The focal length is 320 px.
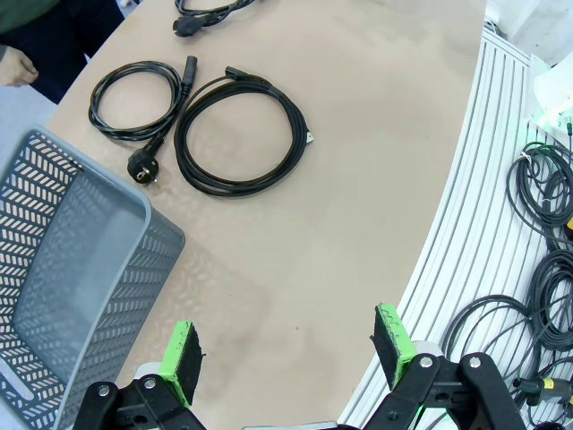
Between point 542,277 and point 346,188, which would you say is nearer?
point 346,188

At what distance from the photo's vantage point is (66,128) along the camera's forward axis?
0.403 metres

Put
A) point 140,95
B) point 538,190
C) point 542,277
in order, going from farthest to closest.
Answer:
point 538,190 → point 542,277 → point 140,95

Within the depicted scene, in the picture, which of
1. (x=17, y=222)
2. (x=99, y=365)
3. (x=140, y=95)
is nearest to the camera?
(x=99, y=365)

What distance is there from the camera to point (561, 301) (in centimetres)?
50.8

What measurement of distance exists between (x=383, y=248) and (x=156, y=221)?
0.256 metres

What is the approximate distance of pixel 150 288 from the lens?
0.333 meters

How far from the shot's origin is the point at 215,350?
35.5 centimetres

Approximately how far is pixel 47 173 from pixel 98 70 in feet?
0.693

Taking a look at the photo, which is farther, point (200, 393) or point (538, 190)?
point (538, 190)

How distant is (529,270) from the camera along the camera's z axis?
20.79 inches

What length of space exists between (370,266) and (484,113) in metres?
0.487

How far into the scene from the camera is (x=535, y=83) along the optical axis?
0.574 metres

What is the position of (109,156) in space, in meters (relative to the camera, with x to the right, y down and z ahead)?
(-0.254, -0.104, 0.394)

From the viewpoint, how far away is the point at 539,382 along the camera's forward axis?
1.358 feet

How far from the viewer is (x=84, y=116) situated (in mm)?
406

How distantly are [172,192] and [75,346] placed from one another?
0.818 feet

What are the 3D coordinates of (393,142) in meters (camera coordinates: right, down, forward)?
(0.134, -0.116, 0.401)

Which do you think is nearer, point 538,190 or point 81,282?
point 81,282

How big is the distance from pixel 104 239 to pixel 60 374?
0.209 meters

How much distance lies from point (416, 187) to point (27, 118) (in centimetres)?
202.5

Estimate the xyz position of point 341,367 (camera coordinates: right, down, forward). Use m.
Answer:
(0.059, 0.161, 0.354)

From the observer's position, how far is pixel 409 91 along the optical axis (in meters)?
0.416
